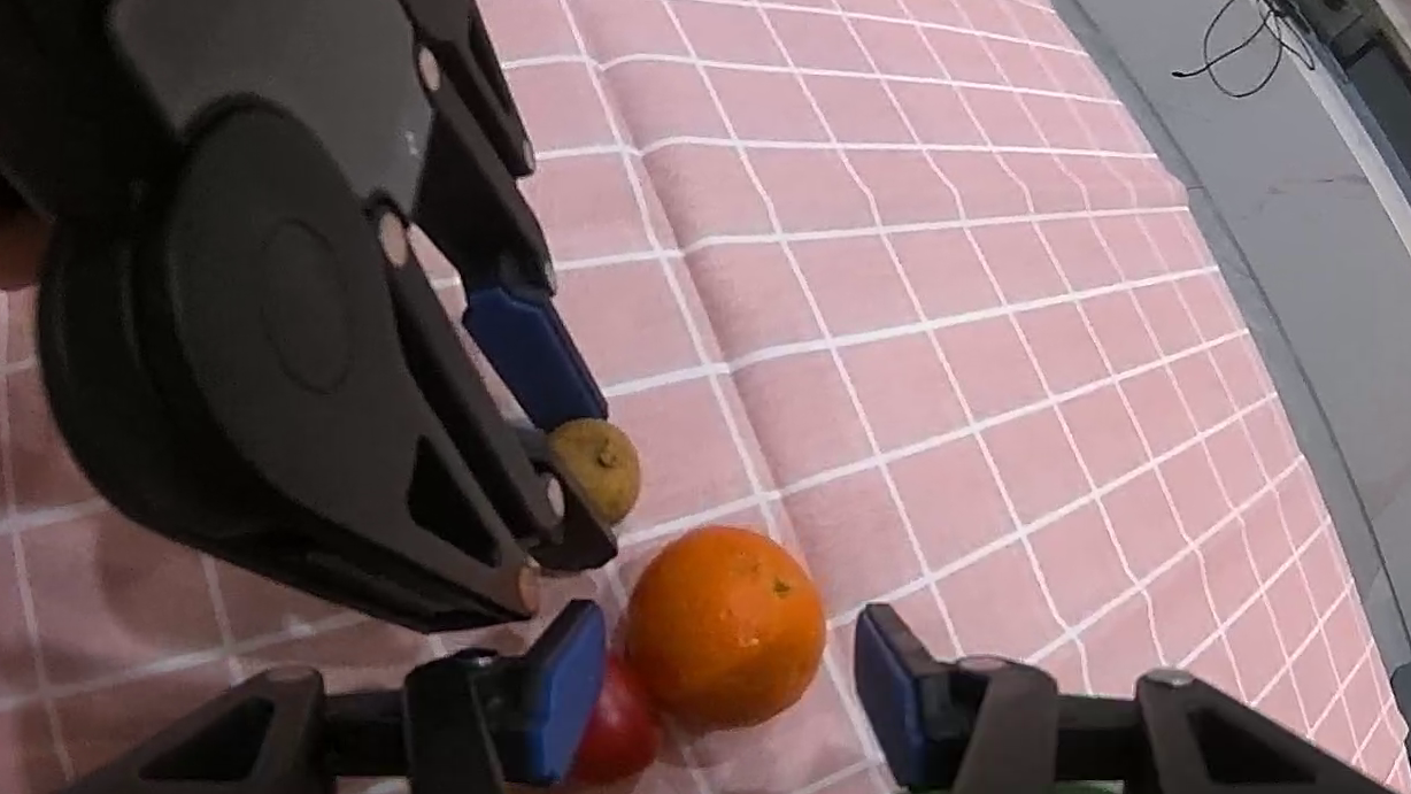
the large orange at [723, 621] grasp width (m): 0.04
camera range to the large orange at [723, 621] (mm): 177
